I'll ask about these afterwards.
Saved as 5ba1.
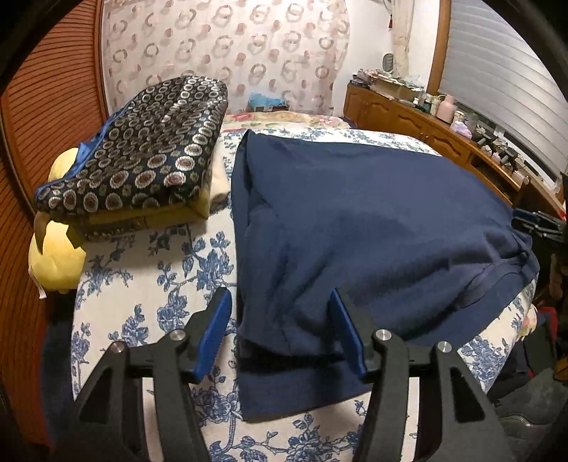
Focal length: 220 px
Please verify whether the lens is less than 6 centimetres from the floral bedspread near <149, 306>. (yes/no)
no

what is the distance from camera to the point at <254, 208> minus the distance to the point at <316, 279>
4.1 centimetres

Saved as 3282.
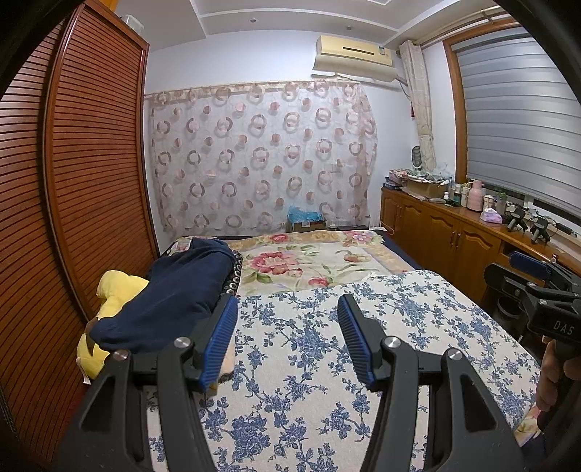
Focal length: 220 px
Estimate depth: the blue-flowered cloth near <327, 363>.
30.6 centimetres

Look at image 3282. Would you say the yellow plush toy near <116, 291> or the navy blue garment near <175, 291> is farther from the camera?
the yellow plush toy

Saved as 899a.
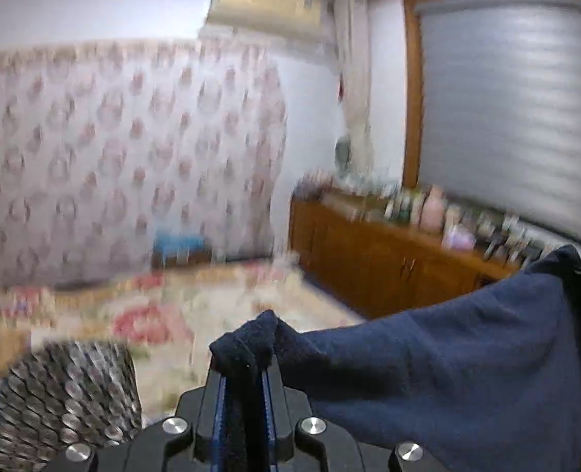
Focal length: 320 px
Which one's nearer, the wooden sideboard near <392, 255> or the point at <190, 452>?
the point at <190, 452>

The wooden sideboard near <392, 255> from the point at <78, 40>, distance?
223.1 centimetres

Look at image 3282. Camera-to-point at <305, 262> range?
121.9 centimetres

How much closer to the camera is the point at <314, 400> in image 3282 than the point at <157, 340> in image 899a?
65.8 centimetres

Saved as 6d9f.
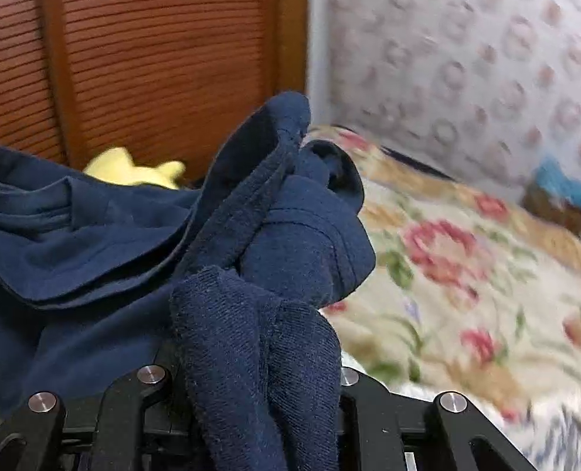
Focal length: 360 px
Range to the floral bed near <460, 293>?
78.2 centimetres

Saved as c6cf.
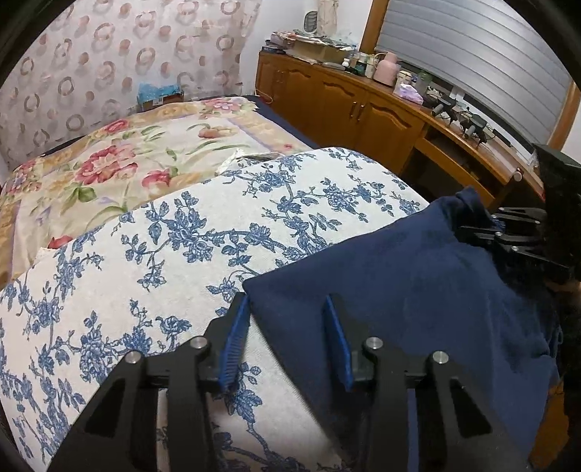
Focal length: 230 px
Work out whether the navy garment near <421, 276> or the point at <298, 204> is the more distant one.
the point at <298, 204>

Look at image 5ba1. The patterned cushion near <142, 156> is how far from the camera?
14.6 centimetres

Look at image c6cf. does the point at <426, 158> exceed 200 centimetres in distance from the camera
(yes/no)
no

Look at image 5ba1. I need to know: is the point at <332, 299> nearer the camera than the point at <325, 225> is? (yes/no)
yes

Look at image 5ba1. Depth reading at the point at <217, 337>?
8.9 centimetres

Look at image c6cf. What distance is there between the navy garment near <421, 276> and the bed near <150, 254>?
19.4 centimetres

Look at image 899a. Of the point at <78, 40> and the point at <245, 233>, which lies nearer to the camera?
the point at <78, 40>

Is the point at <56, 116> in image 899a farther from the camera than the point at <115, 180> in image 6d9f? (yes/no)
yes

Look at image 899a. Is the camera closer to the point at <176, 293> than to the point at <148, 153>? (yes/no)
yes

